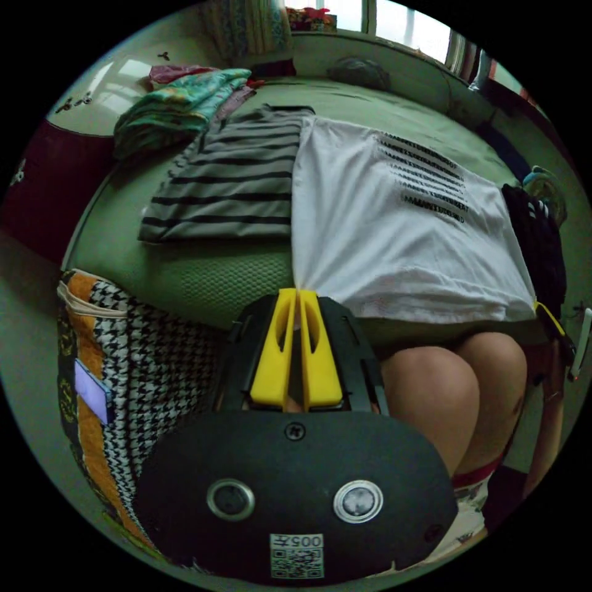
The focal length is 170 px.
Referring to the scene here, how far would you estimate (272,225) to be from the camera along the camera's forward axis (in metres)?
0.226

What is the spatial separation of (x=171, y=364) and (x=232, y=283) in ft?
1.069

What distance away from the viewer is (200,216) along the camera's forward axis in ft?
0.711

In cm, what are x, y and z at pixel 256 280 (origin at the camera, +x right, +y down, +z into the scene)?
(-5.9, -2.9, 23.7)

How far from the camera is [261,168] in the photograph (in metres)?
0.228

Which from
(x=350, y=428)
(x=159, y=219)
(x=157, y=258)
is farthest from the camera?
(x=157, y=258)

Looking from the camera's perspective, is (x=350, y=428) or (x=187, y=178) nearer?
(x=350, y=428)

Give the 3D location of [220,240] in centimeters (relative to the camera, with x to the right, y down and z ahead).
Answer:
(-11.6, -9.0, 23.4)

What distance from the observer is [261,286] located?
0.236 metres

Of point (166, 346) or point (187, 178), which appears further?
point (166, 346)

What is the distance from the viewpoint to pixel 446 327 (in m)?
0.229

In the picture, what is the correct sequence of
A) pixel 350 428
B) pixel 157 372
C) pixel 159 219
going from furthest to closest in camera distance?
pixel 157 372, pixel 159 219, pixel 350 428

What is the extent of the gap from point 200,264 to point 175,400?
397 millimetres

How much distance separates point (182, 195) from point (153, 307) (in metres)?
0.242

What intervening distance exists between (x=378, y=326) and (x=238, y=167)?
0.336 m

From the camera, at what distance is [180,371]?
394 millimetres

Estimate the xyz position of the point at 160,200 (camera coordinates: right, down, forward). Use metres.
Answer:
(-0.219, -0.160, 0.194)

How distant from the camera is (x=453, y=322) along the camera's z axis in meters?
0.221

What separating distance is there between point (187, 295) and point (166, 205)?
150 millimetres

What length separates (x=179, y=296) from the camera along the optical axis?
24.5 cm

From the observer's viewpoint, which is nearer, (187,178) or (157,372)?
(187,178)

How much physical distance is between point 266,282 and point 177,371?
39.0 cm

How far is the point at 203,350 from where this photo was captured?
45.5 cm
